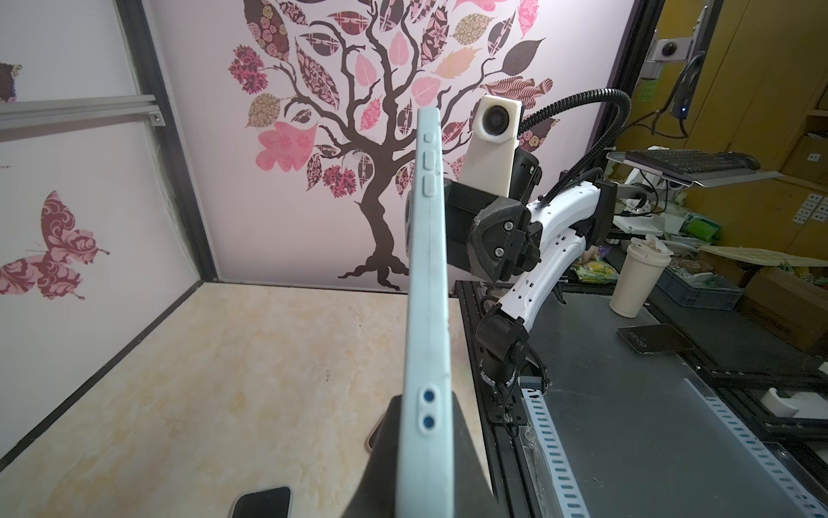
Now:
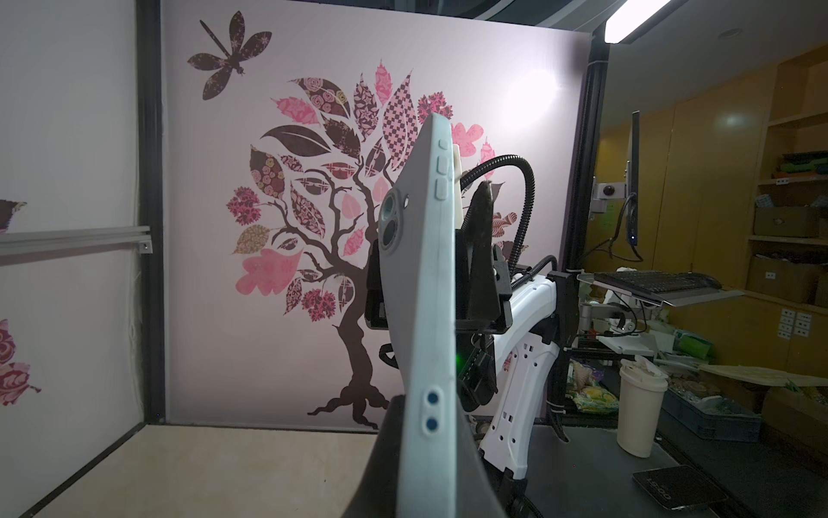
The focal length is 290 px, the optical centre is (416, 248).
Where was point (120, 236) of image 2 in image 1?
[128, 106]
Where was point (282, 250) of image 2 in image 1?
[296, 123]
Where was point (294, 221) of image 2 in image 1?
[305, 89]
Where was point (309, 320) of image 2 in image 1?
[332, 197]
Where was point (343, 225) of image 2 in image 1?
[358, 95]
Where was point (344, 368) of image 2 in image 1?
[367, 240]
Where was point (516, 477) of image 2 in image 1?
[526, 325]
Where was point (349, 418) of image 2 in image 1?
[374, 281]
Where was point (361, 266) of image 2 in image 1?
[380, 141]
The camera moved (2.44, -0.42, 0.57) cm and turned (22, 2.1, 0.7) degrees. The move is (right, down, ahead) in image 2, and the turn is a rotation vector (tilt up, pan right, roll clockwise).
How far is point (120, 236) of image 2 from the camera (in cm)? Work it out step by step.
In image 1: (128, 106)
Lens distortion: small, but non-square pixels can throw off triangulation
Depth by eye ≈ 63.9 cm
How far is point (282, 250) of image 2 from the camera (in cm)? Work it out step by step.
In image 1: (296, 123)
Lens distortion: small, but non-square pixels can throw off triangulation
Depth by eye ≈ 75.8 cm
